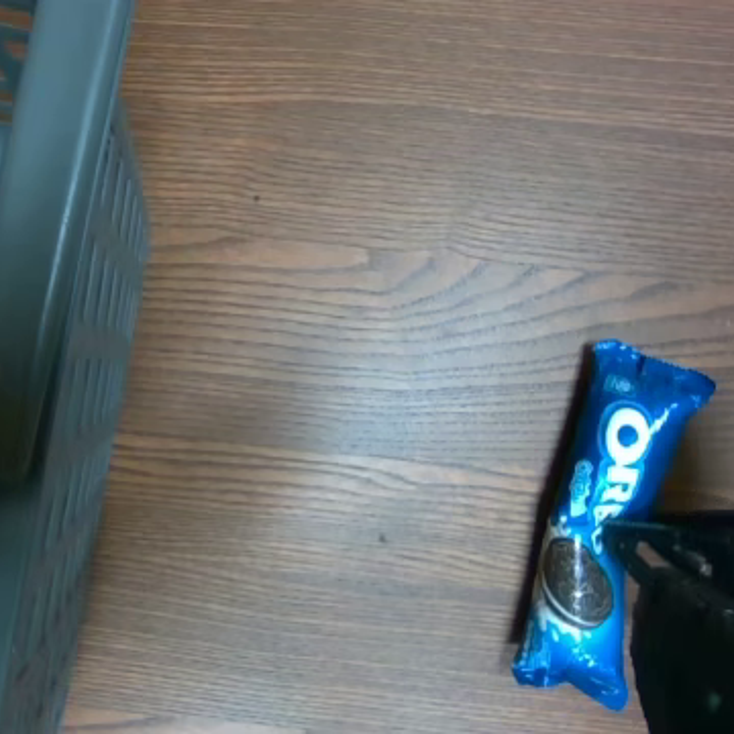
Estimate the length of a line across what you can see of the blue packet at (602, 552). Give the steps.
Actual size ≈ 18.3 cm
Opposite edges: (567, 679), (656, 361)
Apparent size = sqrt((656 - 567)^2 + (679 - 361)^2) = 330 px
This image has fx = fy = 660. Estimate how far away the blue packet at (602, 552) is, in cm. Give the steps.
Depth = focal length * actual size / apparent size = 660 * 18.3 / 330 = 36.6 cm
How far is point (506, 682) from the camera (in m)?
0.392
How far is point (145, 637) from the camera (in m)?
0.389
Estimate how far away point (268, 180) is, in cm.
39.8
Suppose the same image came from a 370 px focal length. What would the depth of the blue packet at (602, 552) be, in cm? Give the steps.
Depth = focal length * actual size / apparent size = 370 * 18.3 / 330 = 20.5 cm
